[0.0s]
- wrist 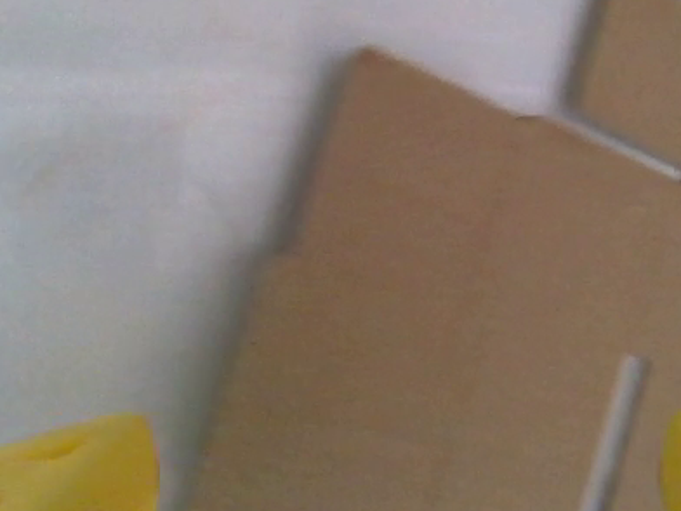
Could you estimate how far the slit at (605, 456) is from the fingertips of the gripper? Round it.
It's 12 cm.
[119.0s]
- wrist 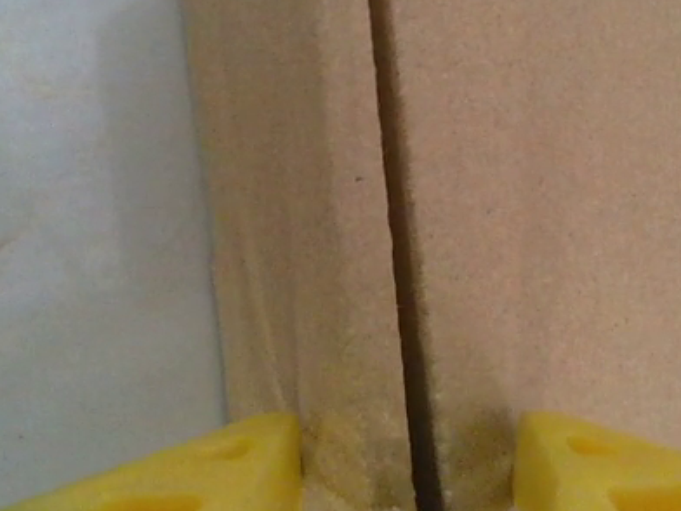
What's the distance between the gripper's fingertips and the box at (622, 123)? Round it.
Distance is 6 cm.
